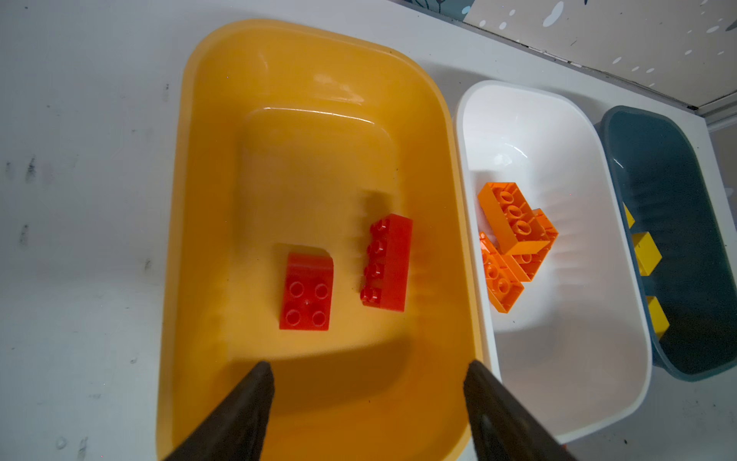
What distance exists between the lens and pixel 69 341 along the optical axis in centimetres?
14.7

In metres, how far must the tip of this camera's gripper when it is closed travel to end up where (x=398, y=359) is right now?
0.121

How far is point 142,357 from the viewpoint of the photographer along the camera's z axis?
0.512 ft

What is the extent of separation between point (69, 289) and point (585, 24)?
589 mm

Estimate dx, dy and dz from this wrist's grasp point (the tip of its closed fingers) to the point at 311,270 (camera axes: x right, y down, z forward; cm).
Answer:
(-3.8, -2.2, 8.3)

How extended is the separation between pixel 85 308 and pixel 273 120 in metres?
0.162

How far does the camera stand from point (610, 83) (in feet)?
1.345

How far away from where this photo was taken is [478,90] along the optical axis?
20.2 centimetres

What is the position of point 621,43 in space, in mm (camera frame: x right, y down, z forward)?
(375, -249, 381)

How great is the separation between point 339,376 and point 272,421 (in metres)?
0.049

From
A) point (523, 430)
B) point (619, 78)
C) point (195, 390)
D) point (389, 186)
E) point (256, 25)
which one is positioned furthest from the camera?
point (619, 78)

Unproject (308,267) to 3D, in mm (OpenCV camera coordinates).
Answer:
(-40, 28, 178)

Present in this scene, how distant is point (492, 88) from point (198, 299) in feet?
0.813

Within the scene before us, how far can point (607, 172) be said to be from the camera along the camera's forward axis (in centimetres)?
23.3

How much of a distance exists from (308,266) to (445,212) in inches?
4.00

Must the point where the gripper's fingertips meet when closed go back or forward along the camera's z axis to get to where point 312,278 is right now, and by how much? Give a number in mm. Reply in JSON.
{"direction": "forward", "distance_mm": 82}

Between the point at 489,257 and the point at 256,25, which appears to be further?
the point at 489,257

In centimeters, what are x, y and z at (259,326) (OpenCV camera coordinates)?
(-7.4, 6.5, 17.7)

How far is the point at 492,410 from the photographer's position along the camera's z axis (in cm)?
7.5

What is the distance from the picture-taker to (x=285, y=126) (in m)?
0.207

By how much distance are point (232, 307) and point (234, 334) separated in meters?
0.017

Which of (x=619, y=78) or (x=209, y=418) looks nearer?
(x=209, y=418)

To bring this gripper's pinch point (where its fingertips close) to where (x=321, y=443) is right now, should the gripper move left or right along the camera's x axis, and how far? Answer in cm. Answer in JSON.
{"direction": "left", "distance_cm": 2.7}

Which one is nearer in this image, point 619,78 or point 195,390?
point 195,390

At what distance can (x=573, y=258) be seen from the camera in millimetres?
254

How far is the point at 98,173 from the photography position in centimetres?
16.6

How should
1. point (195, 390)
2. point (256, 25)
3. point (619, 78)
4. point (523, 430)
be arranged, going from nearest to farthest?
point (523, 430), point (195, 390), point (256, 25), point (619, 78)
